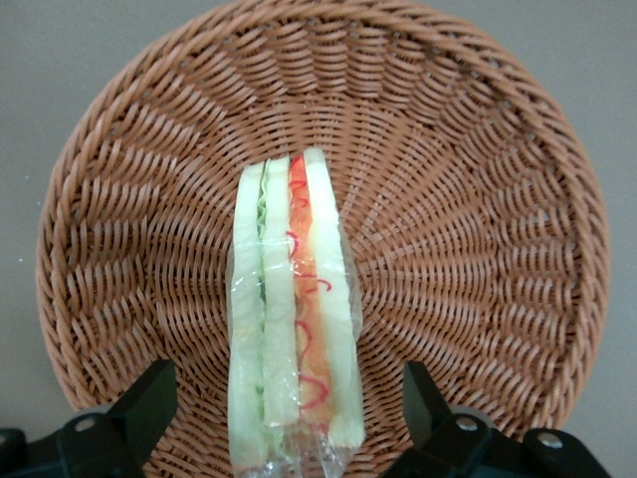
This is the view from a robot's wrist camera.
> Compared to the spot at (509, 67), how much farther from the lens is the spot at (106, 339)?
31 mm
> distance from camera to the spot at (261, 390)?
136 mm
> How far away does the spot at (304, 90) sit from the point where this was shot?
223 mm
> Please give distance of the spot at (304, 90) from the spot at (509, 67).
108 mm
> Which is nearer to the camera, would you say: the spot at (6, 253) or the spot at (383, 61)?
the spot at (383, 61)
